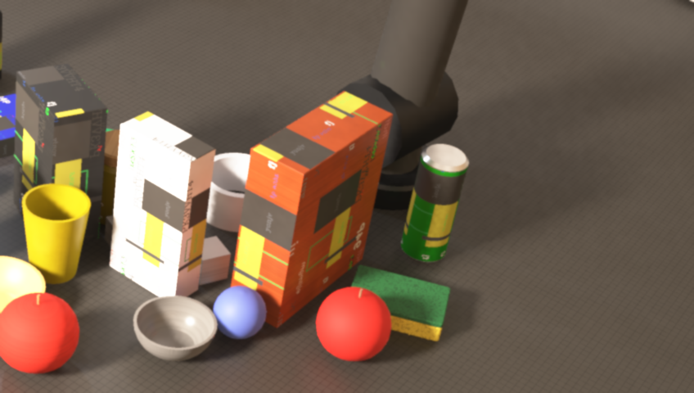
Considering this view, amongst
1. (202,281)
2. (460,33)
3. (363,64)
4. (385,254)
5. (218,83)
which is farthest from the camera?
(460,33)

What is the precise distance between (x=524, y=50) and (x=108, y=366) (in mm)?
965

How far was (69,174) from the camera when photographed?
4.418ft

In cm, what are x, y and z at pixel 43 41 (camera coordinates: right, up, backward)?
(-41.4, 21.2, -175.8)

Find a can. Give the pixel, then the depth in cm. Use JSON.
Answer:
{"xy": [434, 202], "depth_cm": 143.0}

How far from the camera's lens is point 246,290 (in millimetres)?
1302

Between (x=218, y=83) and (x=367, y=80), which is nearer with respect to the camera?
(x=367, y=80)

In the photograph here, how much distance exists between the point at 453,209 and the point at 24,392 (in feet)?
1.69

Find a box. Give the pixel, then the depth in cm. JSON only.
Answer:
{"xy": [309, 203], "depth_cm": 127.6}

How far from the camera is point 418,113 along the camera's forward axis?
59.30 inches

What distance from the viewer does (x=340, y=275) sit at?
1.43 metres

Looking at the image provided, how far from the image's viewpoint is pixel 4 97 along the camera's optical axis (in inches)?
61.99

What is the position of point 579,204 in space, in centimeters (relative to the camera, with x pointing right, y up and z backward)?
(29.6, -1.0, -164.0)

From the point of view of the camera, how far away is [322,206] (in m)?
1.30

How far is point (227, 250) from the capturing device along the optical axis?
54.45 inches

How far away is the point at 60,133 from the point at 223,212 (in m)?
0.23

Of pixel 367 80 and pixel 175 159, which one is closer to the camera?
pixel 175 159

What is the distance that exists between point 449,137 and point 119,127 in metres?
0.44

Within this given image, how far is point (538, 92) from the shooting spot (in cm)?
187.3
